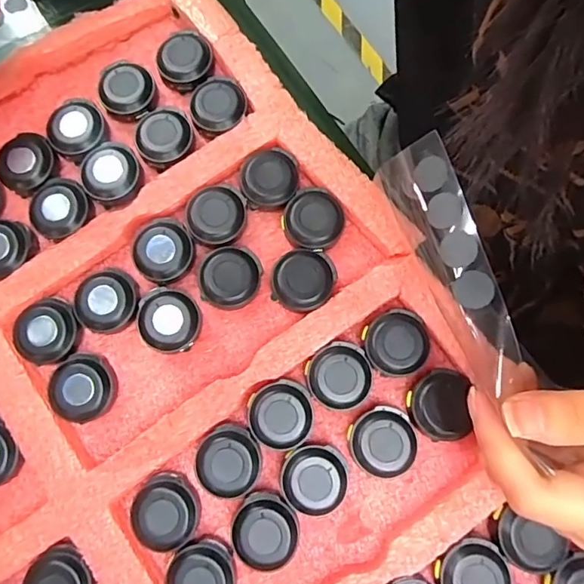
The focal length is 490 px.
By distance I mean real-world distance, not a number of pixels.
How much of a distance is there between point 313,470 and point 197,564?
6.2 cm

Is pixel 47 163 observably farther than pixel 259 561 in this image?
Yes

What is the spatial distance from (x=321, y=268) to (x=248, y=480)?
9.9cm

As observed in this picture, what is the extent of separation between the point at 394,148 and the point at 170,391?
30.1 cm

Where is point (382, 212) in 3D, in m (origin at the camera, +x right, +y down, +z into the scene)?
(0.043, -0.038, 0.237)

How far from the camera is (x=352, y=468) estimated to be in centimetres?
22.9

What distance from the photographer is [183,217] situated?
0.786 feet

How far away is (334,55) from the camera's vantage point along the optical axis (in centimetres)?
112.6

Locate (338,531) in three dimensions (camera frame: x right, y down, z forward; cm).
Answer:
(2.0, 10.6, 22.3)

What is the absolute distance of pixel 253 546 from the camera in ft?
0.681

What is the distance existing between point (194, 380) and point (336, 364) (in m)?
0.067

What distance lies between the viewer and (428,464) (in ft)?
0.750

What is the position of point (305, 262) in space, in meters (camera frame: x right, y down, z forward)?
(0.006, -0.014, 0.229)

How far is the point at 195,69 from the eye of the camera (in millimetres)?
241

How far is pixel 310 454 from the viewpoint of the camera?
0.711ft

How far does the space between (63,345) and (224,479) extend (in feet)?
0.311

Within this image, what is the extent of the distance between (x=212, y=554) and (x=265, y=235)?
0.145 meters

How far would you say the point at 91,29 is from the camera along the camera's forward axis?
0.243 m

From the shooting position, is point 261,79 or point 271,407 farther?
point 261,79

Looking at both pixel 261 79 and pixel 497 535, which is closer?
pixel 497 535

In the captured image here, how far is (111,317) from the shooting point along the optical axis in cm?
22.1
